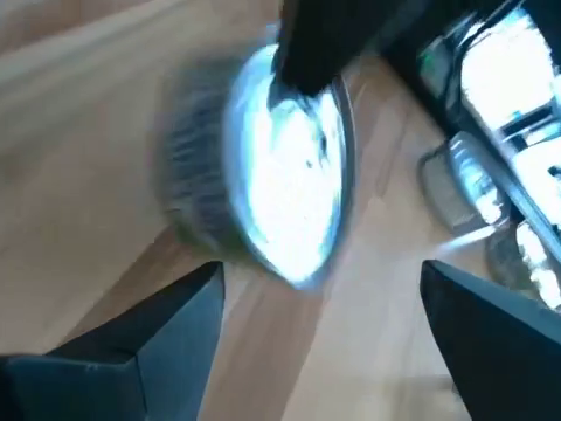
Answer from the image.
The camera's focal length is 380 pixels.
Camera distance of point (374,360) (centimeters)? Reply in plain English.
In camera coordinates, point (374,360) has a depth of 20.5 cm.
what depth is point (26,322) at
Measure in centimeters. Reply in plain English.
From the viewpoint of this photo, point (26,322) is 11.8 cm away.
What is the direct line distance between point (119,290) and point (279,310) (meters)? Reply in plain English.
In the real scene, point (119,290) and point (279,310) are separated by 0.073 m, point to point.
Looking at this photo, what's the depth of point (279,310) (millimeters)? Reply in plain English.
The depth of point (279,310) is 179 mm.
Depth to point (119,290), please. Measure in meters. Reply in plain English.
From where the picture was taken, point (119,290) is about 0.138 m away.
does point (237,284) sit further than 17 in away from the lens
no
